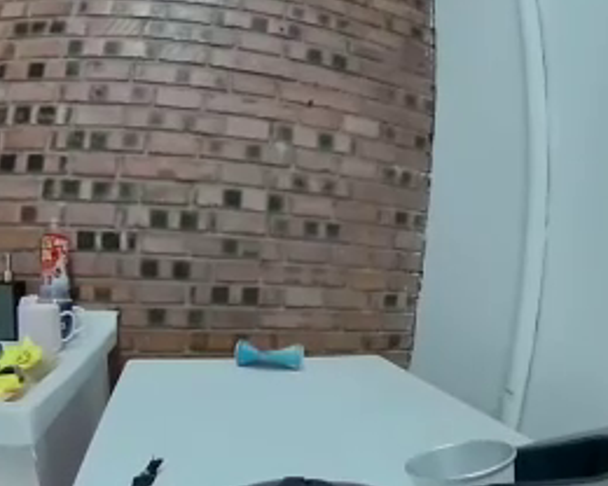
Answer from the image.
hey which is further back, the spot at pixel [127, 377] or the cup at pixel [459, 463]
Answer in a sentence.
Of the spot at pixel [127, 377] and the cup at pixel [459, 463], the one with the larger depth is the spot at pixel [127, 377].
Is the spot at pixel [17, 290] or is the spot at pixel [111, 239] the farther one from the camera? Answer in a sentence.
Out of the spot at pixel [17, 290] and the spot at pixel [111, 239], the one further from the camera is the spot at pixel [111, 239].
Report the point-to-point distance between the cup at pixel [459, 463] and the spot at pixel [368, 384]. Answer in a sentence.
From the cup at pixel [459, 463] to the spot at pixel [368, 384] it is 17.4 inches.
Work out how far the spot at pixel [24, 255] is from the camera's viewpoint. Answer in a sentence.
Relative to the camera, the spot at pixel [24, 255] sits at a depth of 28.3 inches.
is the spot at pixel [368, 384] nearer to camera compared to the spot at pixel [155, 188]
Yes.
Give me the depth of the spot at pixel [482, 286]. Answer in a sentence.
The spot at pixel [482, 286] appears at a camera distance of 31.1 inches.
